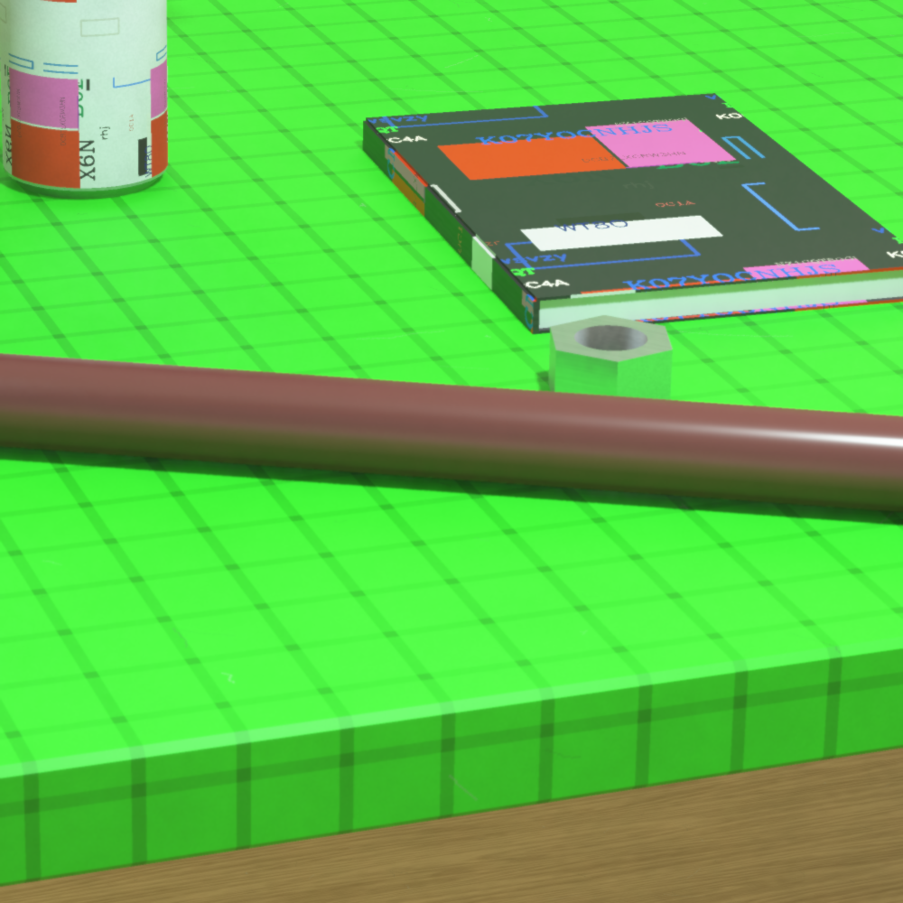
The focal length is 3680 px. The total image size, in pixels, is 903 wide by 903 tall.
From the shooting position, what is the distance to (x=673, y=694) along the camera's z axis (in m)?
0.86

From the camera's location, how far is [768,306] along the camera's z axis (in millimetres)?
1088

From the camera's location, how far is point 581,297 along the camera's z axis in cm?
106.8

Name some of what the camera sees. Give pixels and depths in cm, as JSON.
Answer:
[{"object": "nut", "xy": [610, 358], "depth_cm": 100.1}]

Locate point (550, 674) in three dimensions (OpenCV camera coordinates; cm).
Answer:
(2.3, 5.2, 85.6)

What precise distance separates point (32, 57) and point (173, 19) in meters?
0.22

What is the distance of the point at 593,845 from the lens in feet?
8.52

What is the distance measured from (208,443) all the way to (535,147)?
27.3cm

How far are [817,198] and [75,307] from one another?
239mm

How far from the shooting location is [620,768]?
0.86 m

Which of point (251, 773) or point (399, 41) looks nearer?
point (251, 773)

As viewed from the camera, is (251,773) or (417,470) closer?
(251,773)

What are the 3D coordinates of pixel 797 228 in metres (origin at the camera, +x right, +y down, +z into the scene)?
(0.106, -0.068, 1.124)

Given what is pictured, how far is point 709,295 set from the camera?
108.1 centimetres

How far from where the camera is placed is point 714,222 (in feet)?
3.70

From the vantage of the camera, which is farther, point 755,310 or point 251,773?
point 755,310

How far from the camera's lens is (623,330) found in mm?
1025

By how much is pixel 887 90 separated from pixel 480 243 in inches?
9.88
